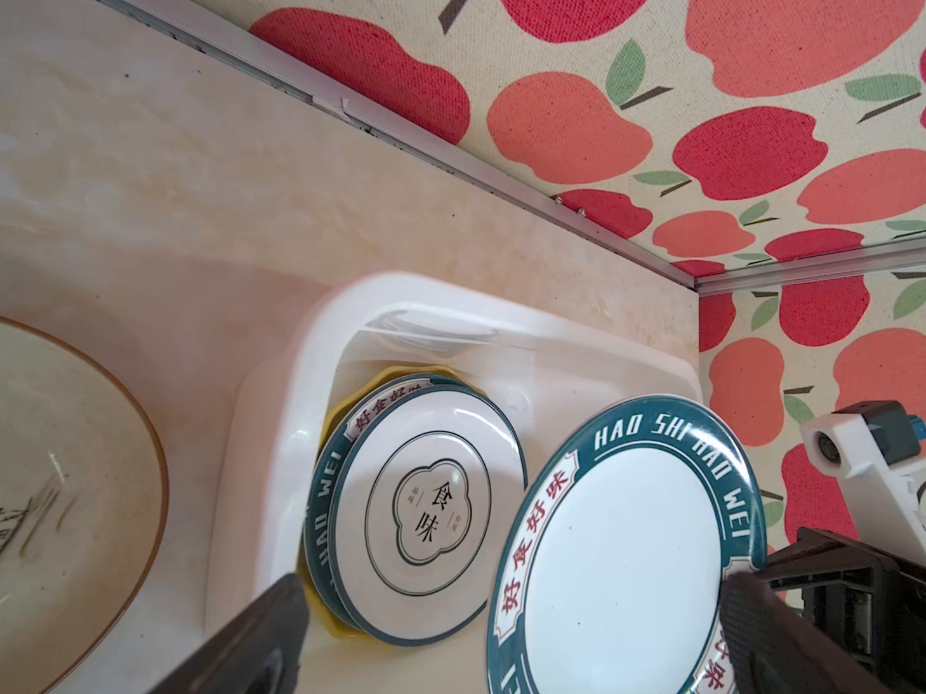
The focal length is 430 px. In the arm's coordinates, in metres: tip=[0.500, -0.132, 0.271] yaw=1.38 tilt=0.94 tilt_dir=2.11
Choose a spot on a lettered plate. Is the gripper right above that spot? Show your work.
Lettered plate: pixel (430, 482)
Going straight down, the gripper lands at: (233, 465)
Gap right in the image ≈ 0.118 m
Gap up in the image ≈ -0.020 m
Image right, in the arm's axes = (cos(yaw), sin(yaw)) = (cos(1.38), sin(1.38)) = (0.190, 0.982)
Image up, in the arm's axes = (-sin(yaw), cos(yaw)) = (-0.982, 0.190)
Move = gap right · image right + gap up · image up = 0.118 · (0.190, 0.982) + (-0.020) · (-0.982, 0.190) = (0.042, 0.112) m
New position = tip + move = (0.500, -0.132) + (0.042, 0.112) = (0.542, -0.020) m
Distance to move = √(0.042² + 0.112²) = 0.120 m
Lined up (within 0.02 m)? 0.120 ≥ 0.02, so no
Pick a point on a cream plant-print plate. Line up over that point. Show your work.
Cream plant-print plate: pixel (40, 466)
Going straight down, the gripper lands at: (233, 465)
Gap right in the image ≈ -0.083 m
Gap up in the image ≈ 0.008 m
Image right, in the arm's axes = (cos(yaw), sin(yaw)) = (cos(1.38), sin(1.38)) = (0.190, 0.982)
Image up, in the arm's axes = (-sin(yaw), cos(yaw)) = (-0.982, 0.190)
Move = gap right · image right + gap up · image up = -0.083 · (0.190, 0.982) + 0.008 · (-0.982, 0.190) = (-0.024, -0.080) m
New position = tip + move = (0.500, -0.132) + (-0.024, -0.080) = (0.476, -0.212) m
Distance to move = √((-0.024)² + (-0.080)²) = 0.084 m
Lined up already (within 0.02 m)? 0.084 ≥ 0.02, so no
